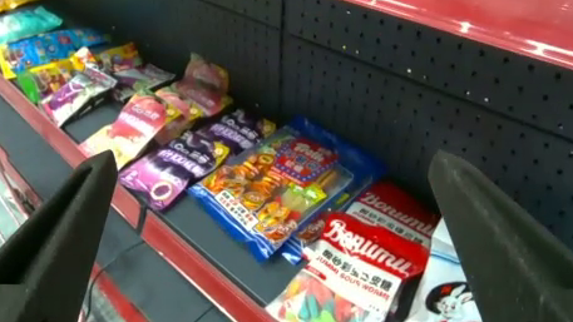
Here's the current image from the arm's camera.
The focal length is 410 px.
**Question:** How much is the distance from the candy bags seen at (277,192) to the point at (571,206) (centimetres)? Digits only.
**Answer:** 34.0

**Question:** What is the distance between the point at (467,198) and the point at (205,276), measured point to point (centimetres)? Digits only.
**Answer:** 45.8

**Question:** Guess how far the candy bags seen at (277,192) is from the lens. Answer in centimetres. Digits only.
**Answer:** 57.0

**Question:** Please tell me the depth of the point at (571,206) as seen from the camera. Answer in centimetres. Digits only.
**Answer:** 50.4

